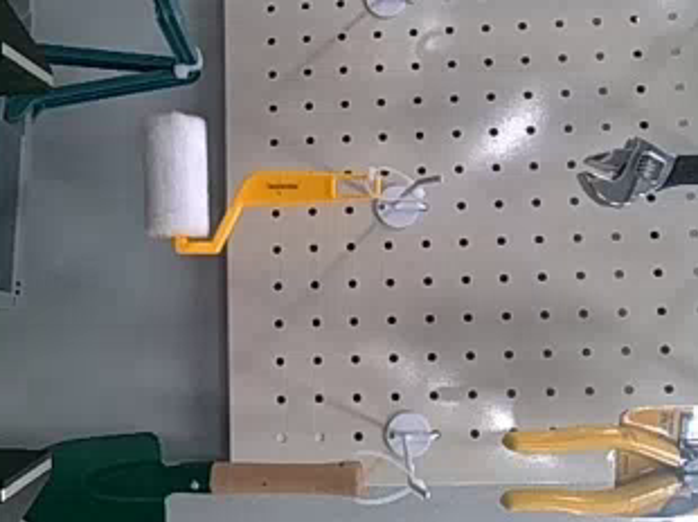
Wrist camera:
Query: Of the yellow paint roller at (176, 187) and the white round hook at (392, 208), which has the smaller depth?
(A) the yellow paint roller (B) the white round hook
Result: A
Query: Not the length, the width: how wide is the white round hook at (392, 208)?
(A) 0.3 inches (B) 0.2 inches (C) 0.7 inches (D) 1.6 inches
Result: D
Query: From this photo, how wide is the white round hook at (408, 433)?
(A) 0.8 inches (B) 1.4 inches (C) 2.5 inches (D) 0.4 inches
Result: B
